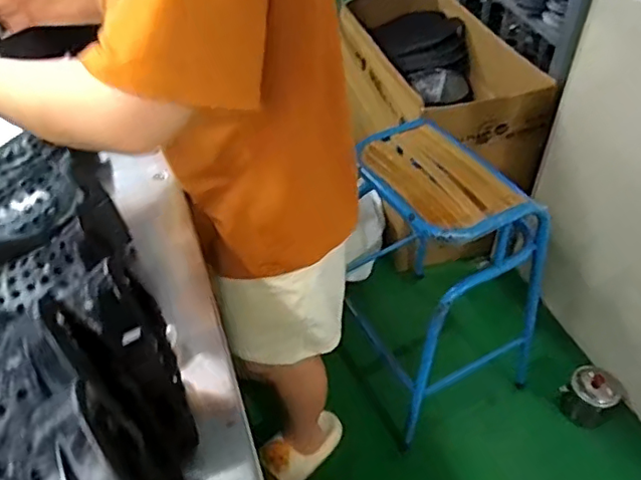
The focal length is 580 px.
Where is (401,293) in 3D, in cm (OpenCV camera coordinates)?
(21.8, 14.5, 155.1)

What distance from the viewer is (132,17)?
43.6 cm

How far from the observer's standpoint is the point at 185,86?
0.48m

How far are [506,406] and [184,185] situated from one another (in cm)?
97.2

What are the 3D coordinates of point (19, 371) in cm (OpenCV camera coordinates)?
(-17.7, 7.7, 33.8)

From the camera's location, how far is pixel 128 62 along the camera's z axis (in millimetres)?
441

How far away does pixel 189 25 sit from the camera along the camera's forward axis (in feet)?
1.49

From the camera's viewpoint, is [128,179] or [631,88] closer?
[128,179]

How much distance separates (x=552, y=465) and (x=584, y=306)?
374mm

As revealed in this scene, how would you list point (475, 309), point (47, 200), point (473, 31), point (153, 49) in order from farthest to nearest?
point (473, 31), point (475, 309), point (47, 200), point (153, 49)

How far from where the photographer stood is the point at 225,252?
2.476 feet

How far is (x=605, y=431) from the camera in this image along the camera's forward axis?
1.27m

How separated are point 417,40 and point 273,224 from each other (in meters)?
1.28

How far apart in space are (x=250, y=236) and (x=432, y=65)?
125.7cm

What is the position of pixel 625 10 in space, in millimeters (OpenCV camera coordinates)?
(538, -405, 1016)

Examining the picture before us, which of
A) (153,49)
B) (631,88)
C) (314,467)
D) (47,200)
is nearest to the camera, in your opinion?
(153,49)

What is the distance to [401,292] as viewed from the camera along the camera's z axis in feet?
5.09

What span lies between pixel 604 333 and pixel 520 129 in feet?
1.69

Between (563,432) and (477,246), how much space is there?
0.50 meters

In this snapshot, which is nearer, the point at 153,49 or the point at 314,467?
the point at 153,49

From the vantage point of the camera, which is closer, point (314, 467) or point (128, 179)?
point (128, 179)

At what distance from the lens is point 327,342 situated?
904 mm

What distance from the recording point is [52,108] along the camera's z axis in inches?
18.83
